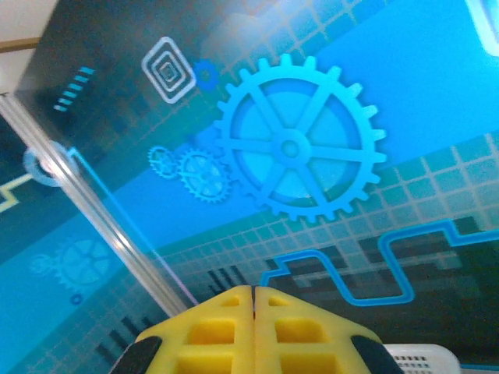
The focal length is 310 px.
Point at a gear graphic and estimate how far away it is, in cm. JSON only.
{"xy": [299, 138], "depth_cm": 48.4}
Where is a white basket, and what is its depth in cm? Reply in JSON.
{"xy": [416, 358], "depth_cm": 50.5}
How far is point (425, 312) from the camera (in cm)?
53.7
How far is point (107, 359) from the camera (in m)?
0.765
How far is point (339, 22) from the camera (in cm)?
37.8
